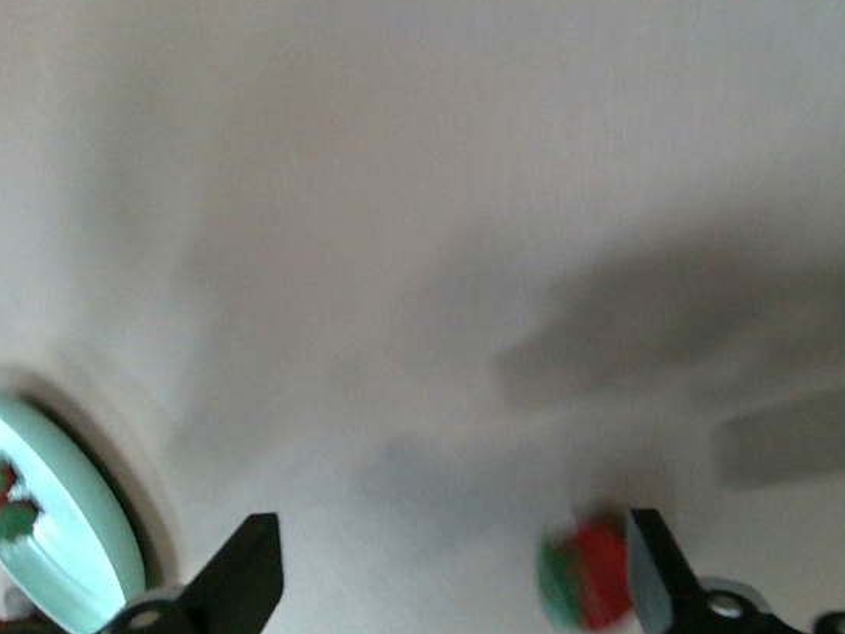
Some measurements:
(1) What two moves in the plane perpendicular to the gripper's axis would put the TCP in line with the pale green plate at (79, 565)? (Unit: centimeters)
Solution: Left by 27.1 centimeters, then down by 14.7 centimeters.
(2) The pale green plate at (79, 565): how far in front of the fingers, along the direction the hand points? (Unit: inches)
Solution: 9.0 inches.
